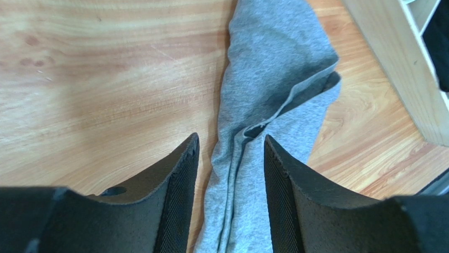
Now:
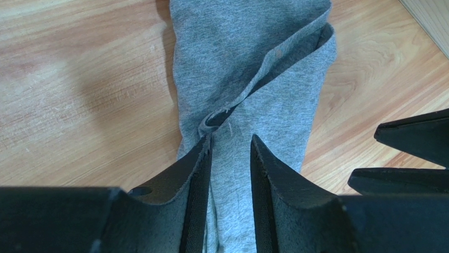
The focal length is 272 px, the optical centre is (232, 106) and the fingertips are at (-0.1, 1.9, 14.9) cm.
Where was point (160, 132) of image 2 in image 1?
[200, 136]
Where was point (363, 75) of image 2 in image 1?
[348, 116]
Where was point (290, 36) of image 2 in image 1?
[310, 76]
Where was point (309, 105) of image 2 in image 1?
[314, 131]
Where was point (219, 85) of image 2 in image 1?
[253, 105]
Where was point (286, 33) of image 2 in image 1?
[302, 74]
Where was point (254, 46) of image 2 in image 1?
[280, 79]
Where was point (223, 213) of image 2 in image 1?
[241, 211]
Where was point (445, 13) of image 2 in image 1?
[410, 78]
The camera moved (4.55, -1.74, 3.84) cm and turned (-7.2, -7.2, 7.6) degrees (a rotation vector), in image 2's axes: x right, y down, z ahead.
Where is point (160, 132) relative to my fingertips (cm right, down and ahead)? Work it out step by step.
In image 1: (200, 136)
Lens distortion: small
Corrected for the turn = (200, 136) rotated by (7.2, 7.2, -7.6) degrees = (236, 103)
Shift in x = 236 - 160 = 76 px
Pixels from centre = 236 - 232 = 4 px
Depth = (focal length * move right - pixels from centre * move ahead) / shift = (272 * 4.55 - 4 * 3.84) / 76 = (1237.6 - 15.36) / 76 = 1222.24 / 76 = 16.1 cm
Right of the camera = (x - centre x) * depth / focal length = (160 - 232) * 16.1 / 272 = -4.3 cm
Down from the camera = (y - centre y) * depth / focal length = (132 - 106) * 16.1 / 272 = 1.5 cm
Offset = (right, down, depth) - fingertips = (-4.3, 1.5, 16.1) - (-0.1, 1.9, 14.9) = (-4.2, -0.4, 1.2) cm
Is that point where the fingertips would close? maybe
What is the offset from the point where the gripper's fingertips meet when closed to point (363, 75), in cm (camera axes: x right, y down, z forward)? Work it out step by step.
In image 1: (348, 116)
Lens distortion: small
Corrected for the turn = (348, 116) rotated by (7.2, 7.2, -7.6) degrees = (390, 62)
Shift in x = 390 - 363 = 27 px
Pixels from centre = 390 - 232 = 158 px
Depth = (focal length * move right - pixels from centre * move ahead) / shift = (272 * 4.55 - 158 * 3.84) / 27 = (1237.6 - 606.72) / 27 = 630.88 / 27 = 23.4 cm
Right of the camera = (x - centre x) * depth / focal length = (363 - 232) * 23.4 / 272 = 11.3 cm
Down from the camera = (y - centre y) * depth / focal length = (75 - 106) * 23.4 / 272 = -2.7 cm
Offset = (right, down, depth) - fingertips = (11.3, -2.7, 23.4) - (-0.1, 1.9, 14.9) = (11.4, -4.6, 8.5) cm
Is that point where the fingertips would close? no
